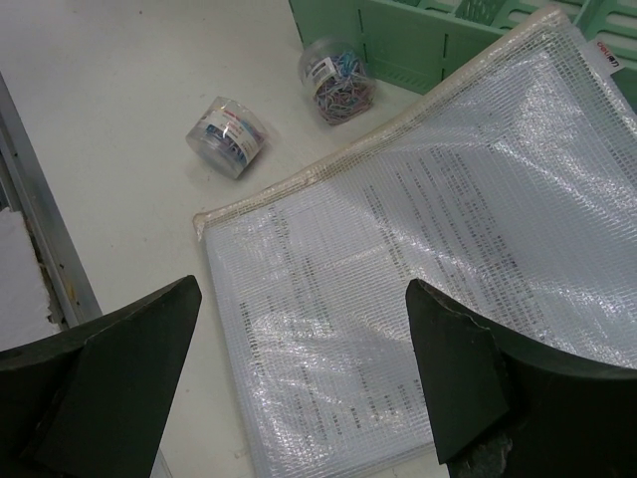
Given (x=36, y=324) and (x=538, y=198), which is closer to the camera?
(x=538, y=198)

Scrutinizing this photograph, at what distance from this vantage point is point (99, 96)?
0.479 meters

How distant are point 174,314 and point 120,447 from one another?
0.043 m

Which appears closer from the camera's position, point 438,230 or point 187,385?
point 438,230

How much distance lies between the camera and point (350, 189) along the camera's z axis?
0.323 metres

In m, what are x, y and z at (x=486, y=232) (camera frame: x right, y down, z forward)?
(0.119, -0.009, 0.277)

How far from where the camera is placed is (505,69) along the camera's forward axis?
0.263 m

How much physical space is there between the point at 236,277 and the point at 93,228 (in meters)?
0.184

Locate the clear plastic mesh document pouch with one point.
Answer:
[428, 259]

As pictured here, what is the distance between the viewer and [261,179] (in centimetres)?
37.9

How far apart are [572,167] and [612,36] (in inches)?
7.83

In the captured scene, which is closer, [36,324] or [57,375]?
[57,375]

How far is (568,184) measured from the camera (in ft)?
0.815

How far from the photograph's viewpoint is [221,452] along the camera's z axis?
11.69 inches

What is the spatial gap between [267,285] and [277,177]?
0.111 m

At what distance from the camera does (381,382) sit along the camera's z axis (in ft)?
0.898

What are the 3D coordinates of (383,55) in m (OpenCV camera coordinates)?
(0.060, -0.175, 0.358)

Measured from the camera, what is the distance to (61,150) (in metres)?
0.459
